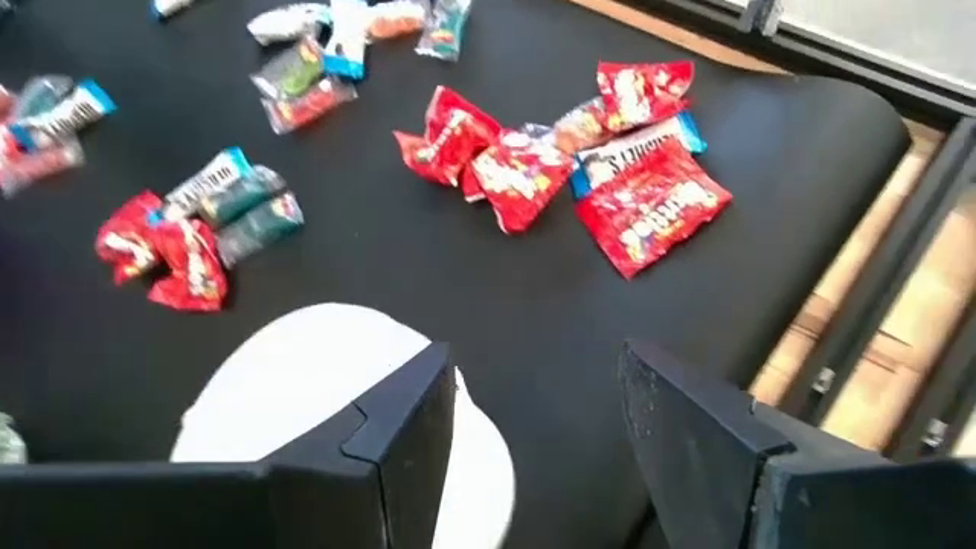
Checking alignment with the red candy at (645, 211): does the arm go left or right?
right
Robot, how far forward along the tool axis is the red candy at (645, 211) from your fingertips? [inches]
8.6
